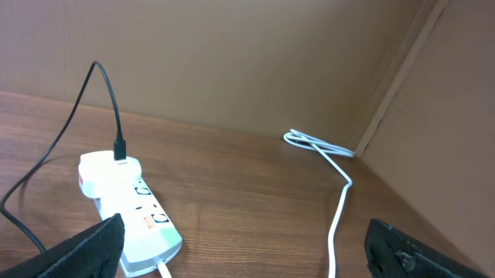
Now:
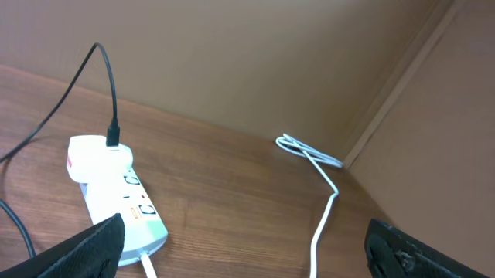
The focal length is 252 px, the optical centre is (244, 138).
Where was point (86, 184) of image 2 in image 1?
[99, 199]
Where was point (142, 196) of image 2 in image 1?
[154, 205]
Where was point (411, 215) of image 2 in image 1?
[430, 198]
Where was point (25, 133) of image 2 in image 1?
[39, 155]
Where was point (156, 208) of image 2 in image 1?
[169, 215]
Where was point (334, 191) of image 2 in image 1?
[348, 182]
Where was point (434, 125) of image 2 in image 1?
[444, 103]
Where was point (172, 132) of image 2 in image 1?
[179, 139]
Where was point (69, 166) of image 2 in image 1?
[81, 183]
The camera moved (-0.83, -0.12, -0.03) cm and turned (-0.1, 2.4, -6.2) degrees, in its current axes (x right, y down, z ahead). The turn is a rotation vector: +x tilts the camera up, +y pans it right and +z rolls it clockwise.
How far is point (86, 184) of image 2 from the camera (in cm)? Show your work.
Match in image 1: (99, 199)
Lens distortion: small
Corrected for the turn = (99, 199) rotated by (0.1, -2.4, 6.2) degrees = (79, 183)
Shift in x = 79 - 86 = -7 px, too small to triangulate
Depth by eye ≈ 29.8 cm
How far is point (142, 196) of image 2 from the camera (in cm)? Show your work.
Match in image 1: (154, 205)
Lens distortion: small
Corrected for the turn = (154, 205) rotated by (0.1, -2.4, 6.2) degrees = (135, 195)
Shift in x = 135 - 142 = -7 px, too small to triangulate
Depth by eye ≈ 31.5 cm
